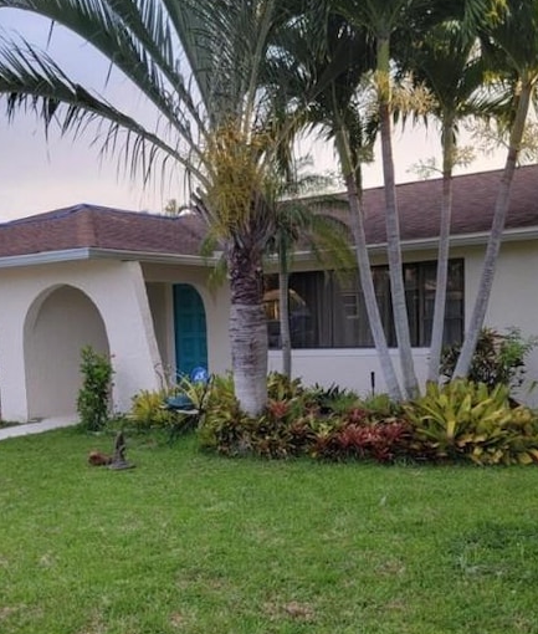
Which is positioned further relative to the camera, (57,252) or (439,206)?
(439,206)

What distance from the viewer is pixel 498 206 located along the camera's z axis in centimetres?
852

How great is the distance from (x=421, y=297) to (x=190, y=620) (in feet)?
28.1

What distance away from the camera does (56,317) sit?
12356 mm

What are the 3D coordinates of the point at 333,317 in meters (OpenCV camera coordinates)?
(1.19, 0.02, 12.23)

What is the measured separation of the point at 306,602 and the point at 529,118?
7.38 meters

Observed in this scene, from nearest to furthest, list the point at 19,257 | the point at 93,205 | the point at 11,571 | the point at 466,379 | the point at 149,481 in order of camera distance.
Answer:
the point at 11,571 < the point at 149,481 < the point at 466,379 < the point at 19,257 < the point at 93,205

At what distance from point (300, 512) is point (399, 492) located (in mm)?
1117

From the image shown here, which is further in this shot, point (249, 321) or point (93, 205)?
point (93, 205)

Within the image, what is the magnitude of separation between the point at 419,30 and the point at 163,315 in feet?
26.1

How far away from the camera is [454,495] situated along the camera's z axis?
6181mm

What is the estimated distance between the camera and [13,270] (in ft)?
38.1

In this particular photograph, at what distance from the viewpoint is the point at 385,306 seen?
11763 mm

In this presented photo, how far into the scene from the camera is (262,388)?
27.5 ft

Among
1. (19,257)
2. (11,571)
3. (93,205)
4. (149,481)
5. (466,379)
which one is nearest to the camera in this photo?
(11,571)

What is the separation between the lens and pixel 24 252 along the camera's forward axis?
11.0m

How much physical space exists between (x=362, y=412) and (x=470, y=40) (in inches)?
183

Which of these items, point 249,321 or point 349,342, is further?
point 349,342

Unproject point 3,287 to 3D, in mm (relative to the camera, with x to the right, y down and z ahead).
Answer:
(-4927, -542, 11797)

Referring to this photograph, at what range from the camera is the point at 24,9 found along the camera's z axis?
7.11 m

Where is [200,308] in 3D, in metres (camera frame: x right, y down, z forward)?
(-1.47, -0.17, 13.90)

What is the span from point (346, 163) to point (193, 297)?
19.4ft

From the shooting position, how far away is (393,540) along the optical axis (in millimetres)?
5026
